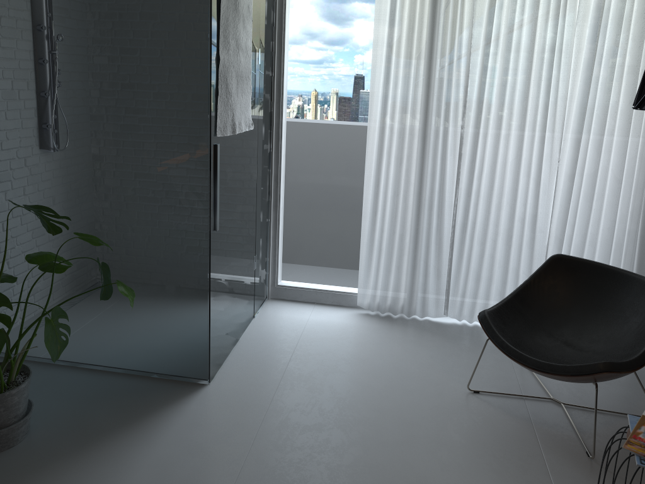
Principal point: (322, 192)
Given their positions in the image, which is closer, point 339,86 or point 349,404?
point 349,404

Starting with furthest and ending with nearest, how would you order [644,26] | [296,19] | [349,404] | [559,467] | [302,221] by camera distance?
1. [302,221]
2. [296,19]
3. [644,26]
4. [349,404]
5. [559,467]

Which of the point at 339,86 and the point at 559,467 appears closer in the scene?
the point at 559,467

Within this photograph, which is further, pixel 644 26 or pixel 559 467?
pixel 644 26

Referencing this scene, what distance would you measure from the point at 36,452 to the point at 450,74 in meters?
2.95

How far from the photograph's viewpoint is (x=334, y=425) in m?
2.65

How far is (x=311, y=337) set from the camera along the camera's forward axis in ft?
11.6

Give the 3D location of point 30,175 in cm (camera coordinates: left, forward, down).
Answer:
(151, 288, -9)

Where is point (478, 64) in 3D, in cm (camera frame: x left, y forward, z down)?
(-99, 353, -81)

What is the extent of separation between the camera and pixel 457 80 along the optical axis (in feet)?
11.5

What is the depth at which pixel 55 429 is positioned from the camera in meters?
2.53

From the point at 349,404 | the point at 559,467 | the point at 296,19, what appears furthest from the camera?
the point at 296,19

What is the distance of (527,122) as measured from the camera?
3.54 m

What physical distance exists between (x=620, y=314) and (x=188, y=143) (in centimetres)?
238

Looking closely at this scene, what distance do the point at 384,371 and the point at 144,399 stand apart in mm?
1298

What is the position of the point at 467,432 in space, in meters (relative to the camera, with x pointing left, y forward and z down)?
(-0.69, 2.65, 1.14)

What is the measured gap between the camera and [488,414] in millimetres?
2789

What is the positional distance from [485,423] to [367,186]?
5.38ft

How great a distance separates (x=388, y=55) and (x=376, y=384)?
1967 millimetres

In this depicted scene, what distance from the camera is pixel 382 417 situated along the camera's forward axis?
273 centimetres

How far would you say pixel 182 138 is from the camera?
8.88 ft

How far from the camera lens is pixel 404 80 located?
357cm

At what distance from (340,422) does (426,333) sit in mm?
1167
